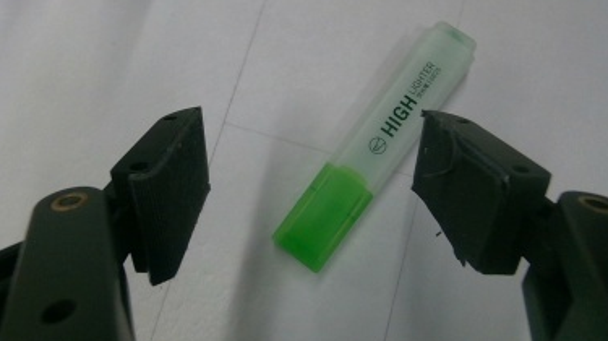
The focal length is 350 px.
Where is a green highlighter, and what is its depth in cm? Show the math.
Location: (370, 163)
Endpoints: (294, 255), (460, 33)
Size in the image = sqrt((460 - 294)^2 + (255 - 33)^2) = 277 px
Physical size: about 11.6 cm
Depth = focal length * physical size / size in the image = 350 * 11.6 / 277 = 14.7 cm
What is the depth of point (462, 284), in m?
0.15
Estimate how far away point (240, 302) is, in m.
0.15
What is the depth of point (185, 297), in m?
0.15
